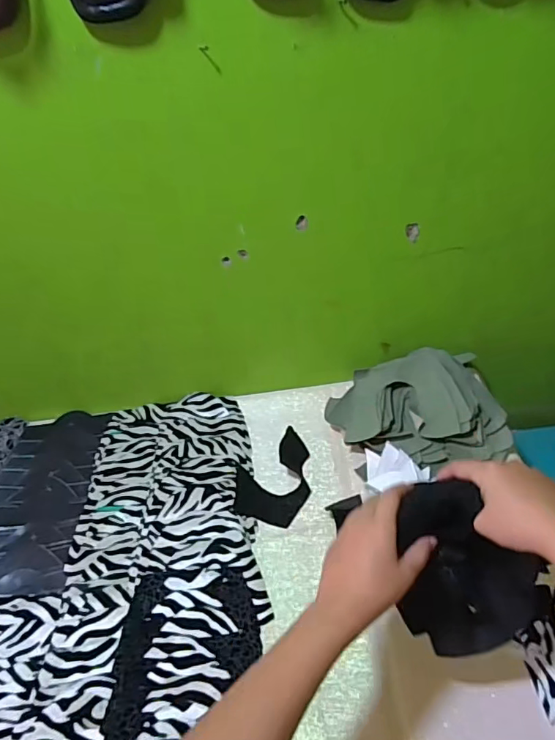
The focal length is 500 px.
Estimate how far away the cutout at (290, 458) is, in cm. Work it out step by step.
Opposite edges: (288, 427), (287, 528)
True size: about 14.6 cm
Size in the image = sqrt((288 - 287)^2 + (528 - 427)^2) = 101 px
Depth = focal length * true size / size in the image = 500 * 14.6 / 101 = 72.3 cm
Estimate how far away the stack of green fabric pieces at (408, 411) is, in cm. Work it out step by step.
Opposite edges: (323, 413), (506, 413)
True size: about 27.4 cm
Size in the image = 506 - 323 = 183 px
Depth = focal length * true size / size in the image = 500 * 27.4 / 183 = 74.9 cm
